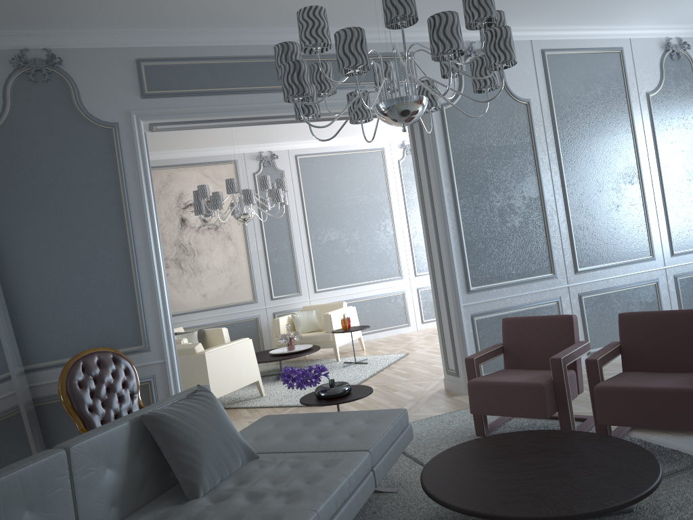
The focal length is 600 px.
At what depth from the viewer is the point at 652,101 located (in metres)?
5.22

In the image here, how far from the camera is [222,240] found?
7.54m

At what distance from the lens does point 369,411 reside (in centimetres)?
297

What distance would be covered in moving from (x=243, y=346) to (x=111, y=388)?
1.93m

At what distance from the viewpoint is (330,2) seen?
12.4 feet

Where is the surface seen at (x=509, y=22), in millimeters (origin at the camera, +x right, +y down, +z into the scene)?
(1256, -1742, 4610)

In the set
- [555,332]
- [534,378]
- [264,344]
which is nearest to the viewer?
[534,378]

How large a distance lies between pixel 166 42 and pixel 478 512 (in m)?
3.33

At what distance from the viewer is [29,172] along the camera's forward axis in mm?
3583

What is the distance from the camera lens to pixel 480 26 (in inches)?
87.7

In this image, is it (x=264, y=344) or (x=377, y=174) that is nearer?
(x=264, y=344)

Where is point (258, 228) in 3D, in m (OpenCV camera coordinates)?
(-1.13, -0.27, 7.70)

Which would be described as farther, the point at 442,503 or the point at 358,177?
the point at 358,177

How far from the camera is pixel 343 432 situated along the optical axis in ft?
8.80

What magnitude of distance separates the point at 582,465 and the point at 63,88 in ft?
11.4

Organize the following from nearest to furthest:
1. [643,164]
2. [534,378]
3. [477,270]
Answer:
1. [534,378]
2. [477,270]
3. [643,164]

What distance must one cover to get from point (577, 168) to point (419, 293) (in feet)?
12.4

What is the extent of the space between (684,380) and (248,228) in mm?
5714

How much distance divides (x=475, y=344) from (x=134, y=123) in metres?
2.85

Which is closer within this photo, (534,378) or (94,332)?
(534,378)

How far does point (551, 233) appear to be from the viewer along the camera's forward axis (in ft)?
15.7

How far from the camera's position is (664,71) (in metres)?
5.29

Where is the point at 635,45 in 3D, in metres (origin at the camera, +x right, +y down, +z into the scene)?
(2.50, -1.77, 5.20)
